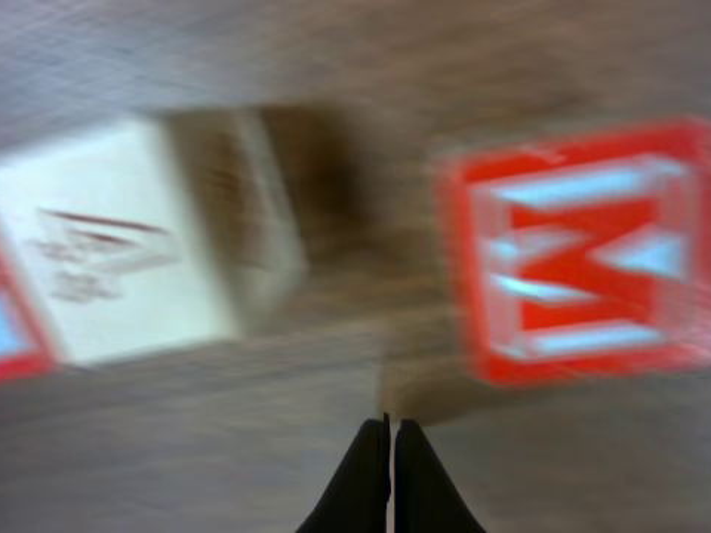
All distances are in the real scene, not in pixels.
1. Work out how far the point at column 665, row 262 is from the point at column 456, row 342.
It comes to 46 millimetres.
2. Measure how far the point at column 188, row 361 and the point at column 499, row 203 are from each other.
Somewhere around 79 millimetres.
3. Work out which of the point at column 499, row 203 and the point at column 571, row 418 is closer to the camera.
The point at column 499, row 203, by the look of it.
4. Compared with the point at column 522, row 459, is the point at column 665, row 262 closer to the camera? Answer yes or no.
yes
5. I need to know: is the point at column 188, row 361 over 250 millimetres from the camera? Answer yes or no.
no
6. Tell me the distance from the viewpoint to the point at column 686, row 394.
The depth is 89 millimetres.
